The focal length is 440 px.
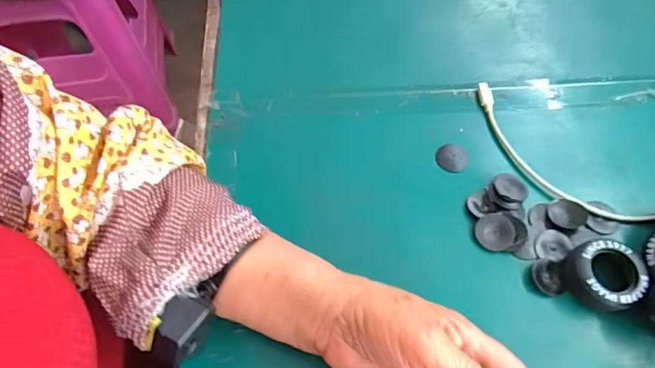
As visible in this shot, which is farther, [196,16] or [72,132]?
[196,16]

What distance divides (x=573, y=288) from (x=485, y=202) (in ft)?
0.283

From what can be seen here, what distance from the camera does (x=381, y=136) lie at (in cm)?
38.0

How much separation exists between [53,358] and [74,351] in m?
0.013

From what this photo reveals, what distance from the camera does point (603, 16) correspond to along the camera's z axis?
1.487 ft

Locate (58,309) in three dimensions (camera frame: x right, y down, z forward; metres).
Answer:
(-0.129, 0.060, 0.208)

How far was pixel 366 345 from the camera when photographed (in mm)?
233

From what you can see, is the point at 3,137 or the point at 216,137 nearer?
the point at 3,137

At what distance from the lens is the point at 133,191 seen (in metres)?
0.256

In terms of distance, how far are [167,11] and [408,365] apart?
168.5 cm

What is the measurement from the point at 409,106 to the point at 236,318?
240 mm

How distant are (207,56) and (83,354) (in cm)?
29.3

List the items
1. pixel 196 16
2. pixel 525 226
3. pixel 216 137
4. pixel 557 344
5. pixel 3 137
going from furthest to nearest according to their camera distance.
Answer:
pixel 196 16, pixel 216 137, pixel 525 226, pixel 557 344, pixel 3 137

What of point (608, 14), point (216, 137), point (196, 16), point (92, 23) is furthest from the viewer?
point (196, 16)

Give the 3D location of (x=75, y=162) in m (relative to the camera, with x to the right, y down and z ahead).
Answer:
(-0.144, -0.013, 0.250)

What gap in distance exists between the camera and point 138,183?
258 mm

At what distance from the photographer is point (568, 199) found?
0.350 m

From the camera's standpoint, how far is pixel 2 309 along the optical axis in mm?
181

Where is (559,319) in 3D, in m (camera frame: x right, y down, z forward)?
(0.165, 0.097, 0.310)

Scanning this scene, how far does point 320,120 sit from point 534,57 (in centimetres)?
22.7

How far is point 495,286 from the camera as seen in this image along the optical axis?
32.3cm

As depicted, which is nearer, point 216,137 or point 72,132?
point 72,132

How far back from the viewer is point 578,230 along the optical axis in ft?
1.108
